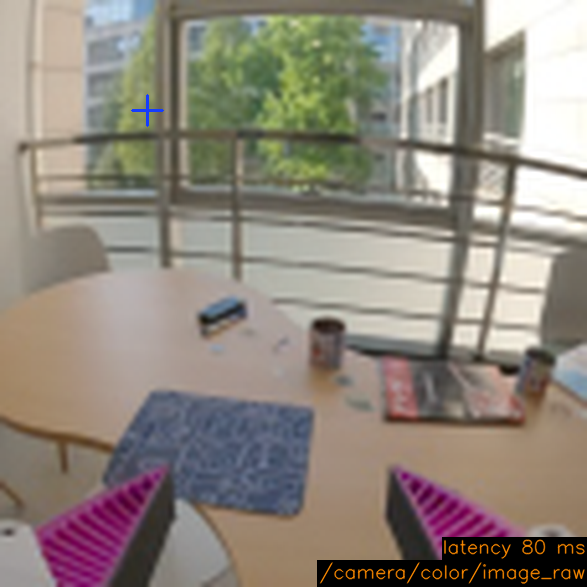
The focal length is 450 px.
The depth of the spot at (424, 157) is 204.4 centimeters.
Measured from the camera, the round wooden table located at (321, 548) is 50.3 centimeters away.
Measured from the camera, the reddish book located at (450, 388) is 83.0 centimeters away.
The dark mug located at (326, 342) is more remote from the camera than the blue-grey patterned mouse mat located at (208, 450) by 21.8 centimeters.
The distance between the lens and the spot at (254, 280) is 237.4 centimeters.
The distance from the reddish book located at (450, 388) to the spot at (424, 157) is 151.4 centimeters.
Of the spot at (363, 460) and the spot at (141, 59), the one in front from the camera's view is the spot at (363, 460).
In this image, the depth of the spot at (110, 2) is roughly 209.9 centimeters.
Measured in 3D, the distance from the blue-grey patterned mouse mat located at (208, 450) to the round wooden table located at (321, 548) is 24.5 centimeters.
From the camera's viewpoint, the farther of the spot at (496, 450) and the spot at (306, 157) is the spot at (306, 157).
